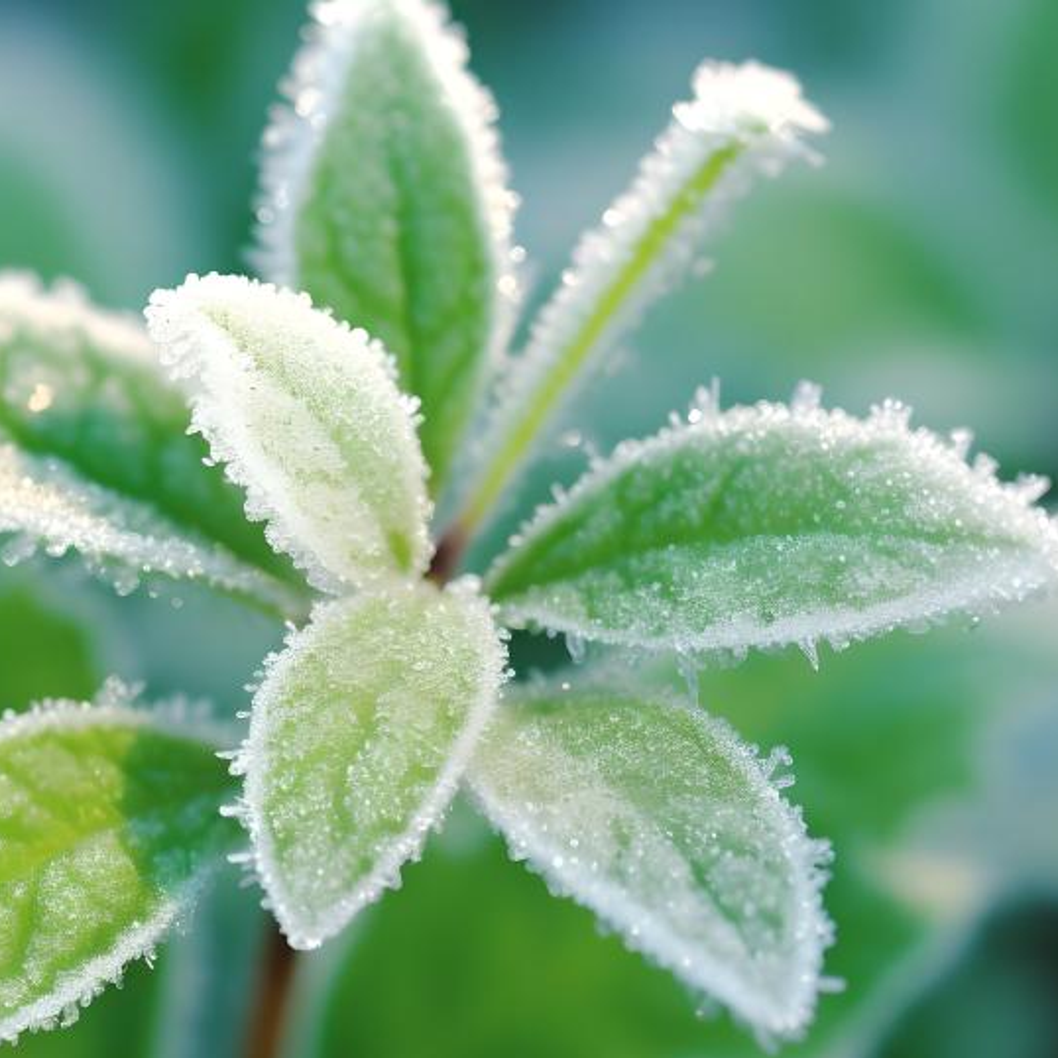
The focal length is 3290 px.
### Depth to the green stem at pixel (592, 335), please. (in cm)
About 15.1 cm

